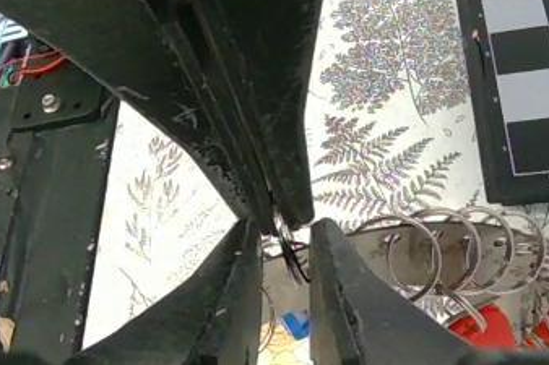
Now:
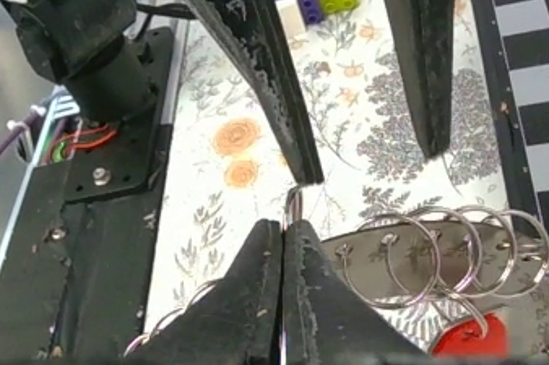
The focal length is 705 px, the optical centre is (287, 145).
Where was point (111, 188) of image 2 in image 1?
[61, 116]
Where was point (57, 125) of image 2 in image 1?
[5, 49]
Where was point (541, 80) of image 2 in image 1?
[515, 6]
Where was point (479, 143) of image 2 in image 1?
[448, 72]
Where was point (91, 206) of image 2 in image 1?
[40, 135]
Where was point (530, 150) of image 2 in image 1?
[501, 79]
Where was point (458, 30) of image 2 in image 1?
out of view
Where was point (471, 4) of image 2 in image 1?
out of view
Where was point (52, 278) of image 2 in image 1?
out of view
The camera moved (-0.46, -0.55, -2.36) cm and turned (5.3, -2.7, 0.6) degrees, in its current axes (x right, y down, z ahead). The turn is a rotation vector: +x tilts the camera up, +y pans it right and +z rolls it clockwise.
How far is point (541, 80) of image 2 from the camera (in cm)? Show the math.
Match in image 1: (515, 6)
Lens distortion: small
Corrected for the turn = (515, 6) rotated by (-5.3, 2.7, -0.6) degrees = (548, 68)
Parallax in y = 68 - 80 = -12 px
Pixels from centre = 68 - 145 = -77 px
Depth = (focal length * move down - pixels from centre * move ahead) / parallax = (705 * (-0.55) - (-77) * (-2.36)) / (-12) = (-387.75 - 181.72) / (-12) = -569.47 / (-12) = 47.5 cm
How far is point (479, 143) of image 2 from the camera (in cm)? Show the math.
Match in image 1: (448, 72)
Lens distortion: small
Corrected for the turn = (448, 72) rotated by (-5.3, 2.7, -0.6) degrees = (482, 135)
Parallax in y = 135 - 143 = -8 px, too small to triangulate
Depth by eye: about 46.9 cm
